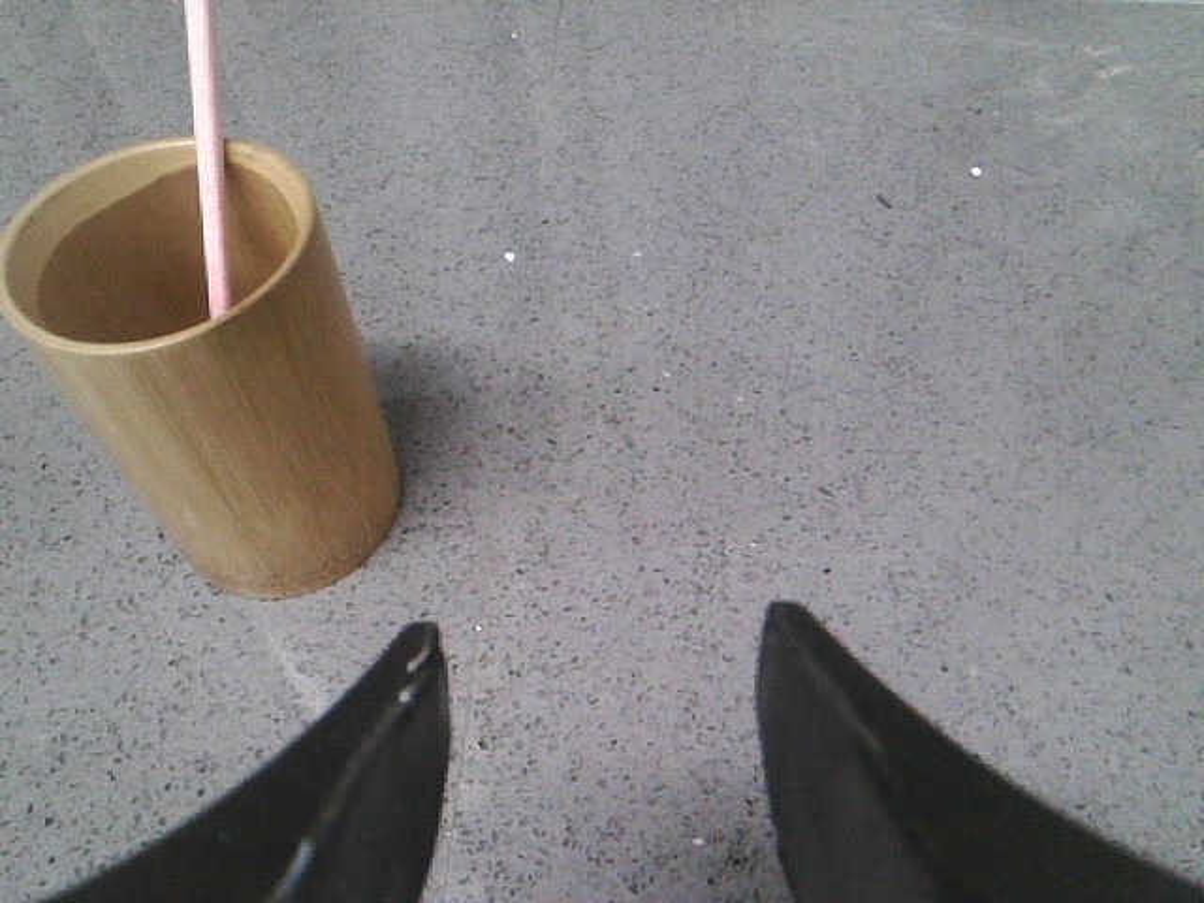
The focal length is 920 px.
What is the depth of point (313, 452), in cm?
26.9
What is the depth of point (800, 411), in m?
0.369
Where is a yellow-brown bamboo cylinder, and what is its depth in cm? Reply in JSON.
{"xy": [239, 418], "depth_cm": 24.2}
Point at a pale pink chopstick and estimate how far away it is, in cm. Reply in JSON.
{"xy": [211, 95], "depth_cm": 25.6}
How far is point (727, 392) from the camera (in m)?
0.375
